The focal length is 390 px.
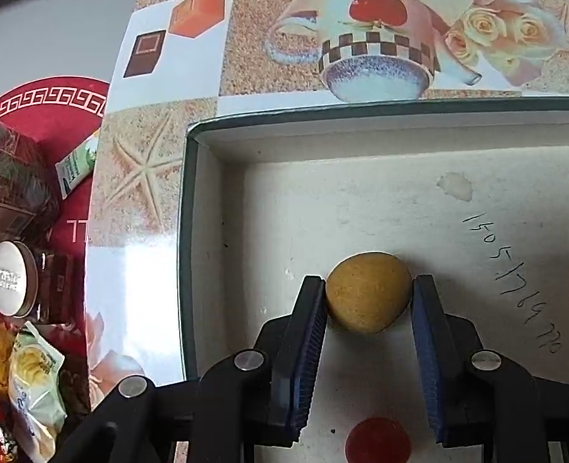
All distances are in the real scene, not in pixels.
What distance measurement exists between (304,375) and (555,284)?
10.4cm

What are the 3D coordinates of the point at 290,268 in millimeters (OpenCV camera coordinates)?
(2, 13, 140)

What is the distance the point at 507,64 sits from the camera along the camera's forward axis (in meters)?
0.14

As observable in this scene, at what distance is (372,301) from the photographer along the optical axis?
107 millimetres

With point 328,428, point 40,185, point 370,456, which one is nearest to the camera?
point 370,456

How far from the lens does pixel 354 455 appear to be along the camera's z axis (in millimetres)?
109

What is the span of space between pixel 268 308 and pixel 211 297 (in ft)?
0.07

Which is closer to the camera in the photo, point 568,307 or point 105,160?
point 568,307

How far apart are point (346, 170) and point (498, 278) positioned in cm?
6.9

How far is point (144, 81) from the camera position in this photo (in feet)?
0.55

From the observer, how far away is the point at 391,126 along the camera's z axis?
0.12m

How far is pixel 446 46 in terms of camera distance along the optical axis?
14.5 centimetres

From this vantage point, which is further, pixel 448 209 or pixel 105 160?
pixel 105 160

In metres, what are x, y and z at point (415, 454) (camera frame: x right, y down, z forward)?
(0.043, 0.084, 0.120)

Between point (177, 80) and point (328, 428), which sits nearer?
point (328, 428)

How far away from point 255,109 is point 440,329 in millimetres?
112

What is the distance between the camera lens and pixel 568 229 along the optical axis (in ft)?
0.40

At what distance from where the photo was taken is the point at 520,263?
12.3 centimetres

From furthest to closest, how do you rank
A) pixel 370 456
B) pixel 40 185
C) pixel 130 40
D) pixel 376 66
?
1. pixel 40 185
2. pixel 130 40
3. pixel 376 66
4. pixel 370 456

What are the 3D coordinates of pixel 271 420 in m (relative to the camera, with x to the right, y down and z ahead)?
(-0.004, 0.038, 0.071)

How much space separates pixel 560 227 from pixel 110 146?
19.7cm

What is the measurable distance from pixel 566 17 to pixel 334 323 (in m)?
0.19

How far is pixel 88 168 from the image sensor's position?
378 mm
